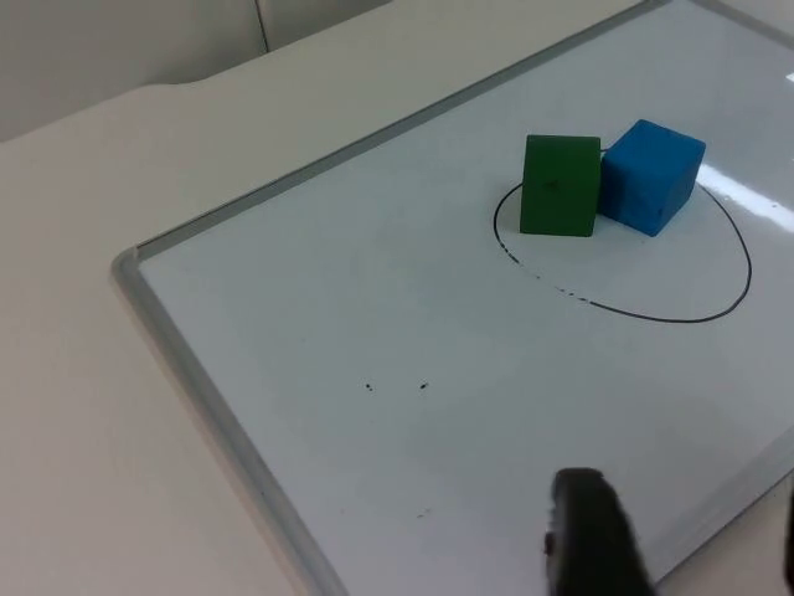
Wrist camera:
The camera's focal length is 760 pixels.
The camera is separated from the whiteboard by 18.4 in.
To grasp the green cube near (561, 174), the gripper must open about 1.9 in.
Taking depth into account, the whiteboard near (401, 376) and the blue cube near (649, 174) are 8.2 in apart.
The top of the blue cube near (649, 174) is 2.1 in above the table.
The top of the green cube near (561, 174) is 2.2 in above the table.
